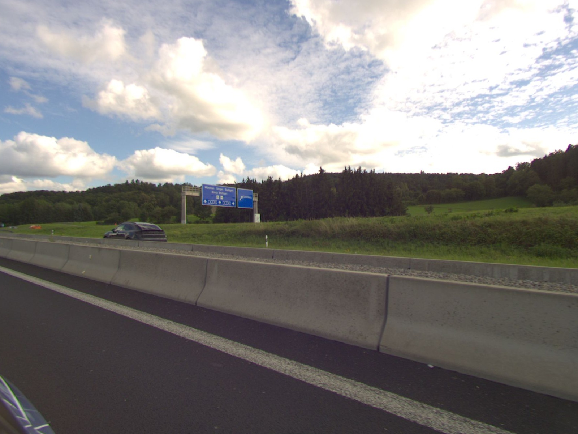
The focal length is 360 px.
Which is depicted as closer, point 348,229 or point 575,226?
point 575,226

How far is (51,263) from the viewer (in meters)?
11.8

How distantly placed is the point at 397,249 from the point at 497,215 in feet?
27.2

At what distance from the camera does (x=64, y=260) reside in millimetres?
11280

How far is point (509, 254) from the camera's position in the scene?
1933 centimetres

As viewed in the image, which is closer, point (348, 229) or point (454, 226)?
point (454, 226)

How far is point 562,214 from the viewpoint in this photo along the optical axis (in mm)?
22437

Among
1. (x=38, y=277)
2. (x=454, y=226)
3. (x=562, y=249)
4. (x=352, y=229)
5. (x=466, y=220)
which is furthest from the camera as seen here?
(x=352, y=229)

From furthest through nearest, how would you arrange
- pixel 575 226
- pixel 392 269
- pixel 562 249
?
pixel 575 226 > pixel 562 249 > pixel 392 269

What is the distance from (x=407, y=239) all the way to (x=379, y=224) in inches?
153

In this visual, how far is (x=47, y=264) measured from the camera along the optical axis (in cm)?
1201

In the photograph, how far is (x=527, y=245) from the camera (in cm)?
1963

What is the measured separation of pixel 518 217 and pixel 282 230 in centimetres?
1816

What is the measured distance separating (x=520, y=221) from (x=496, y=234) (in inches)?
70.4

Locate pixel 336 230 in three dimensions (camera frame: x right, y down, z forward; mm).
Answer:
(3828, 1081, 29038)

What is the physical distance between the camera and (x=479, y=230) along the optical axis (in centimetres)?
2174

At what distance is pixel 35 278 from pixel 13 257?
6.42m

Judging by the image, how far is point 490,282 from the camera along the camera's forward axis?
486cm

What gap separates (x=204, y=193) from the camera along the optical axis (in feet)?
231

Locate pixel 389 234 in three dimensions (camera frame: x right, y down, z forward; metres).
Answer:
(7.18, 1.18, 25.43)

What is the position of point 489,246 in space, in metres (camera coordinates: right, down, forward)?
(11.72, 1.64, 20.77)

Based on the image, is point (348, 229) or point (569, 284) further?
point (348, 229)

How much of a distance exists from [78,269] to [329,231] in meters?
21.0
